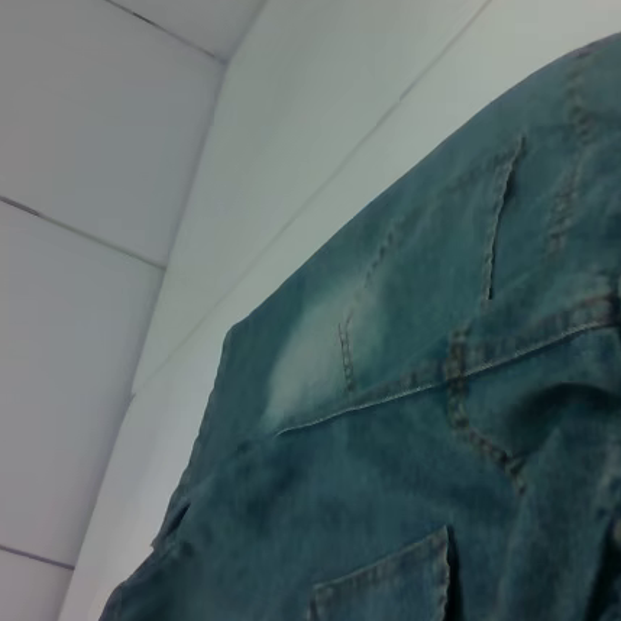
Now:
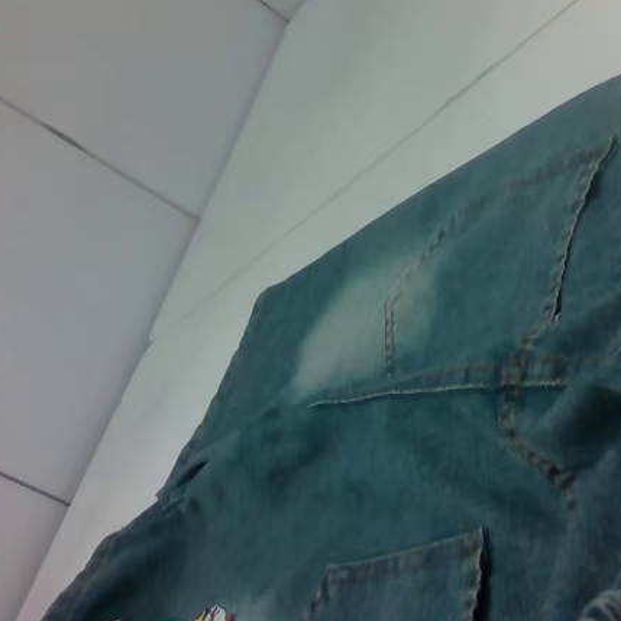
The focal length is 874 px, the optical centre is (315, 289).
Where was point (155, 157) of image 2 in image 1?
[114, 213]
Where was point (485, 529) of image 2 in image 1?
[449, 526]
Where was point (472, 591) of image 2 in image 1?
[443, 587]
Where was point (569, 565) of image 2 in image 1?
[523, 547]
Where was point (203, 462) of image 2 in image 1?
[187, 506]
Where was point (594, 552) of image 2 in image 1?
[543, 530]
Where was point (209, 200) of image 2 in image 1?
[173, 248]
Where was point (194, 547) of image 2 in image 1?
[192, 591]
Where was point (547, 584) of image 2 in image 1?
[507, 568]
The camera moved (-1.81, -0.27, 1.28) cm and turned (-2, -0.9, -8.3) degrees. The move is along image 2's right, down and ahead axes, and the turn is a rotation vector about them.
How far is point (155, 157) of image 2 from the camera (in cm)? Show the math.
Match in image 1: (114, 213)
Lens distortion: small
With the camera's turn undone = (114, 213) rotated by (2, 0.9, 8.3) degrees = (143, 155)
Disparity in x = 143 − 155 = -12 px
Pixels from centre = 143 − 315 = -172 px
Depth = (focal length × move right − pixels from centre × move ahead) / disparity = (874 × (-1.81) − (-172) × 1.28) / (-12) = (-1581.94 − (-220.16)) / (-12) = -1361.78 / (-12) = 113.5 cm
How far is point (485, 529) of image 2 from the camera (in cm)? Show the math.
Match in image 1: (449, 526)
Lens distortion: small
With the camera's turn undone = (449, 526) rotated by (2, 0.9, 8.3) degrees = (429, 512)
Disparity in x = 429 − 485 = -56 px
Pixels from centre = 429 − 315 = 114 px
Depth = (focal length × move right − pixels from centre × move ahead) / disparity = (874 × (-1.81) − 114 × 1.28) / (-56) = (-1581.94 − 145.92) / (-56) = -1727.86 / (-56) = 30.9 cm
